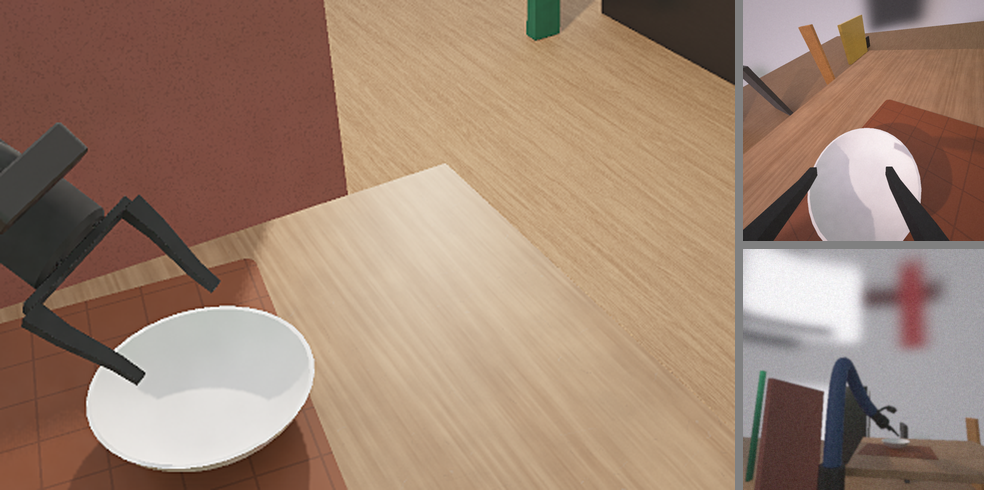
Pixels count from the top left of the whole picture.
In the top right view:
Prompt: what in-plane offset gets the end effector aligned with the bowl in the wrist cam view
1. right: 1.1 cm and down: 5.6 cm
2. right: 1.1 cm and up: 5.6 cm
Response: 1

Prompt: Along the gripper's pointing direction, would the bowl lie beyond a 2 cm advance?
1. No
2. Yes
Response: 2

